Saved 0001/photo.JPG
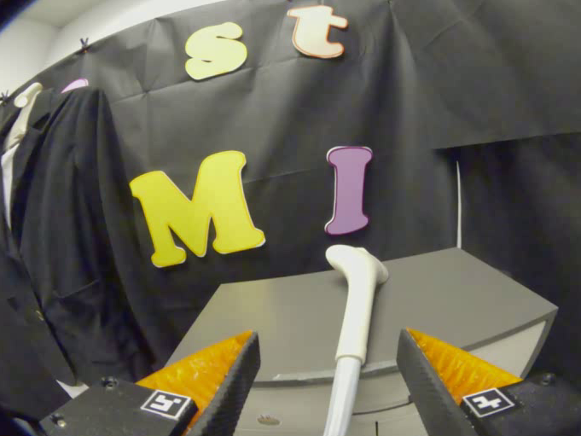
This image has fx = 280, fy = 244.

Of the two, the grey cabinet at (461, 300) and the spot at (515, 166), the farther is the spot at (515, 166).
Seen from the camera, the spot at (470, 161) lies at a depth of 59.6 centimeters.
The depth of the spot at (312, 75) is 68.4 centimeters.
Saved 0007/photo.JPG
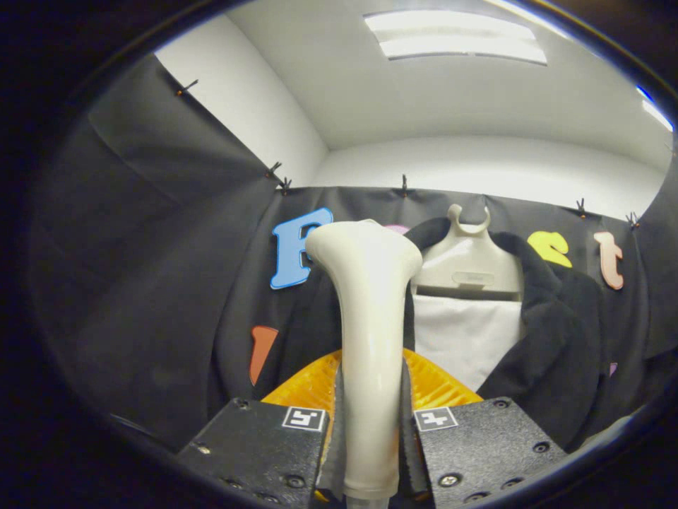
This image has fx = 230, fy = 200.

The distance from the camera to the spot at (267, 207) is 99.8 centimeters.
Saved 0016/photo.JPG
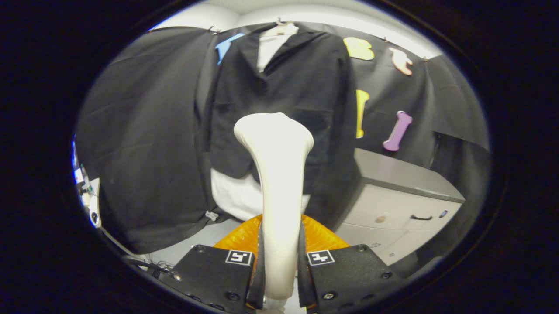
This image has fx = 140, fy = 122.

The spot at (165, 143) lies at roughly 55.2 centimeters from the camera.
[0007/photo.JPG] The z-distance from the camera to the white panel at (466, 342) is 17.1 centimeters.
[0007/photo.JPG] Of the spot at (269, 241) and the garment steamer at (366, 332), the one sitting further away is the spot at (269, 241).
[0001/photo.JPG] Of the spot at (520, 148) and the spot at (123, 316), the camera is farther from the spot at (123, 316).
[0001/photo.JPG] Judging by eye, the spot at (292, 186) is 76.4 centimeters from the camera.
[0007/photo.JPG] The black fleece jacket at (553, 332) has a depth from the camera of 12.0 centimeters.
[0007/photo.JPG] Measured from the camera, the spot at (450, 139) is 155.8 centimeters away.
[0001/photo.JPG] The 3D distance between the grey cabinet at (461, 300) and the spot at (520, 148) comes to 40.0 centimeters.
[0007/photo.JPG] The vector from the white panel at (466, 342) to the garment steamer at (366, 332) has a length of 12.7 centimeters.
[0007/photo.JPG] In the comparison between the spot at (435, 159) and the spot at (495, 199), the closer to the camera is the spot at (495, 199).
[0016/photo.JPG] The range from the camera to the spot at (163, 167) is 54.5 centimeters.
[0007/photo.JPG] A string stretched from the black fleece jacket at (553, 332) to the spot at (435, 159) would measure 174.3 centimeters.
